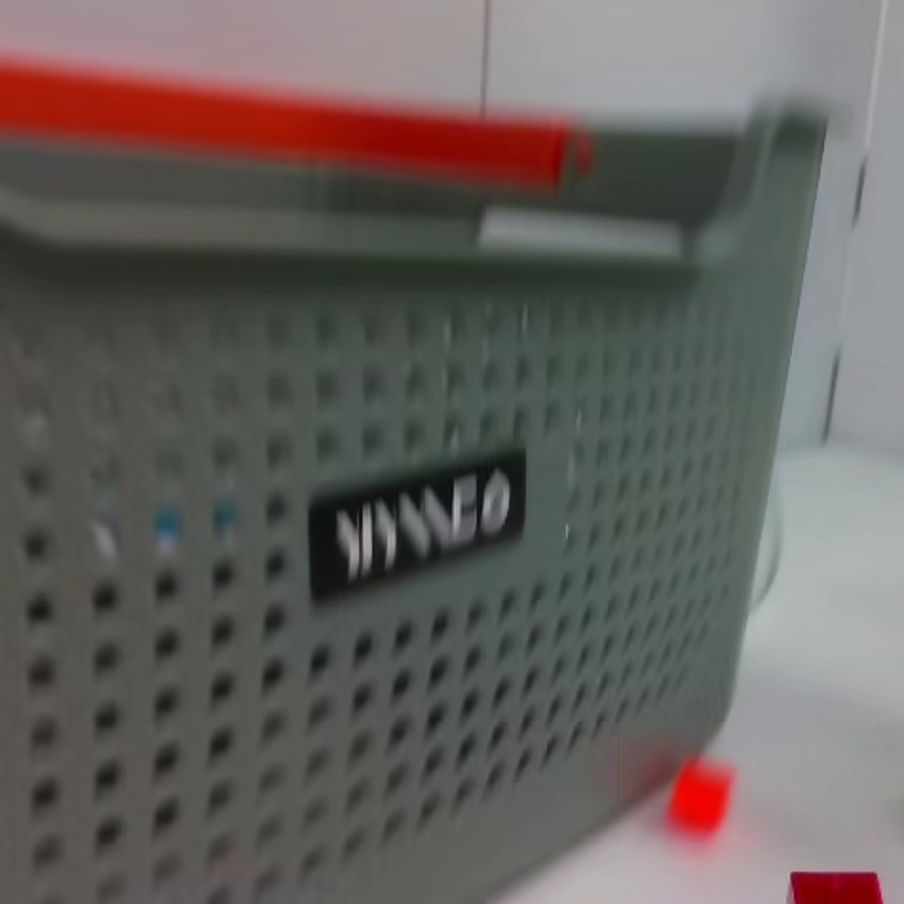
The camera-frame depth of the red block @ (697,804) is 33.0 cm.
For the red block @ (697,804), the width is 1.6 cm.
